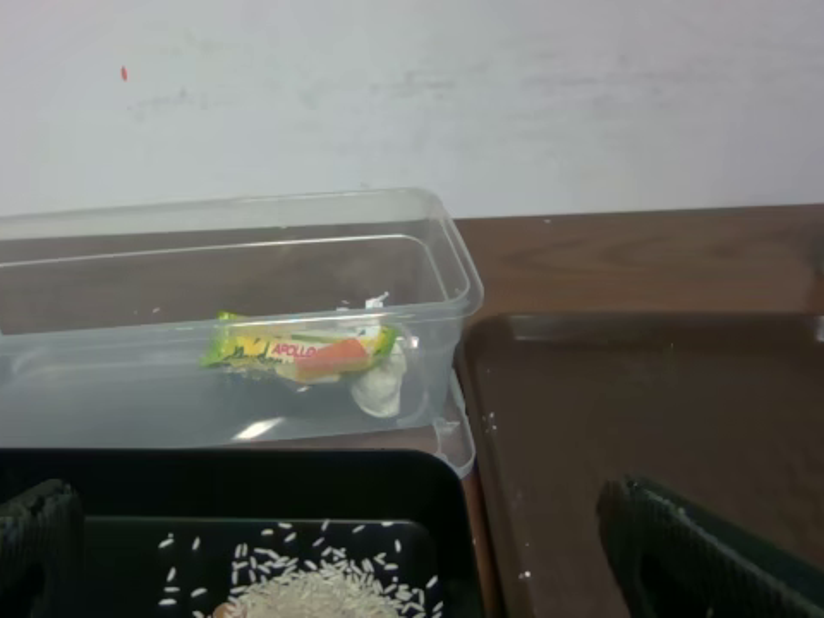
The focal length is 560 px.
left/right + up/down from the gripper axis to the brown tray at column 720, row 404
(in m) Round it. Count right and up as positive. 0.24, -0.13
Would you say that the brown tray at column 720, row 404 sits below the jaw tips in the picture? no
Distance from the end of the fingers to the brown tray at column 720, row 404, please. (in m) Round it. 0.35
